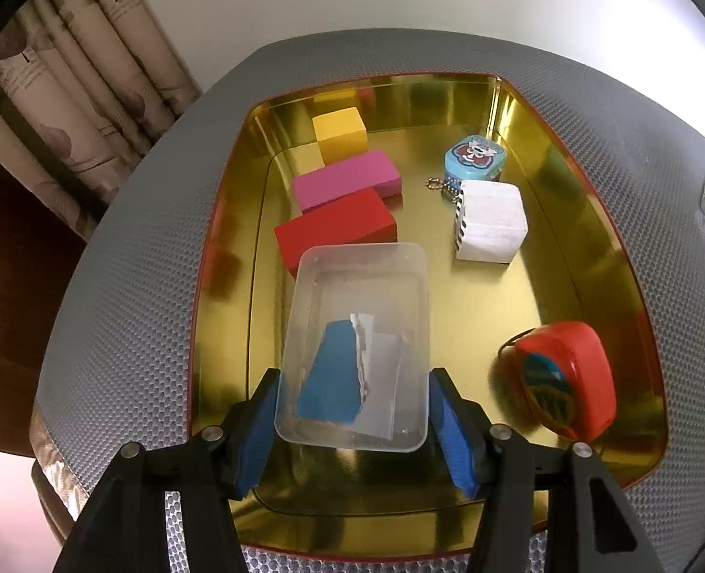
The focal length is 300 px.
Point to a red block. (x=337, y=227)
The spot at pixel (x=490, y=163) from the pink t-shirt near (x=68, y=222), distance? This image doesn't seem to have a pink t-shirt in it.
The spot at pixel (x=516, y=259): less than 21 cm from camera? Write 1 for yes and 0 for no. 1
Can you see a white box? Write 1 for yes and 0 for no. 1
